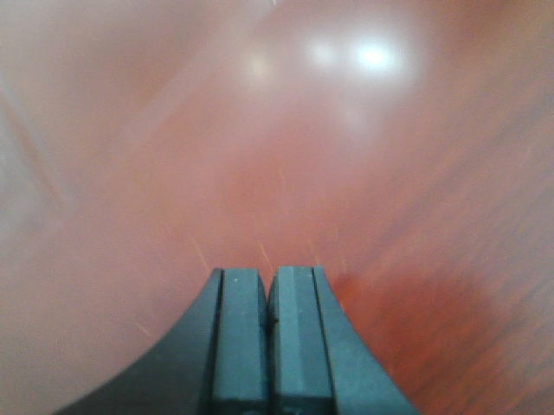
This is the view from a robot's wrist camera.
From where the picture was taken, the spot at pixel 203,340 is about 78 mm away.
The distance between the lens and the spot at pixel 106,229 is 213 mm.
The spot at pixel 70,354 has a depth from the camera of 198 mm.
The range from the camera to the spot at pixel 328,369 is 73 mm.
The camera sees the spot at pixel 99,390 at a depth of 68 mm.
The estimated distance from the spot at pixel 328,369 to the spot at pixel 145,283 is 141 mm.
